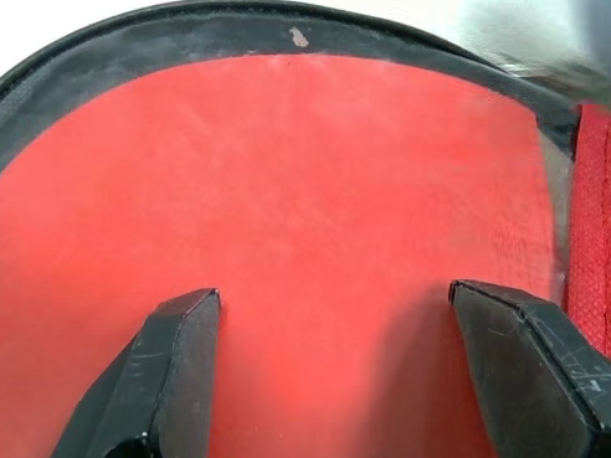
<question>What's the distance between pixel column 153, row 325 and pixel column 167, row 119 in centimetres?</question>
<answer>About 7 centimeters.</answer>
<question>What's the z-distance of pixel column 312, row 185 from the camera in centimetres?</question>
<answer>About 13 centimeters.</answer>
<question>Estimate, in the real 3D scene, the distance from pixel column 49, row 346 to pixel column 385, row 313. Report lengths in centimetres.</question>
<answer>About 7 centimeters.</answer>
